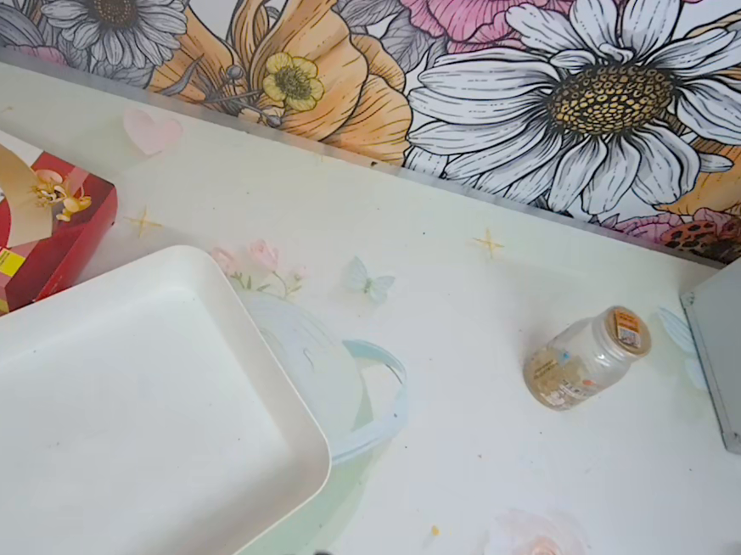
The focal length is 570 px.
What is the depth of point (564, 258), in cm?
59.0
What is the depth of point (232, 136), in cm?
54.1
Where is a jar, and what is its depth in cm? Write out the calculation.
Location: (591, 354)
Opposite edges: (533, 395), (641, 320)
Span in the image = sqrt((641 - 533)^2 + (395 - 320)^2) = 131 px
Actual span: about 10.2 cm
Depth = focal length * actual span / span in the image = 570 * 10.2 / 131 = 44.4 cm
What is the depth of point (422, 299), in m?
0.506
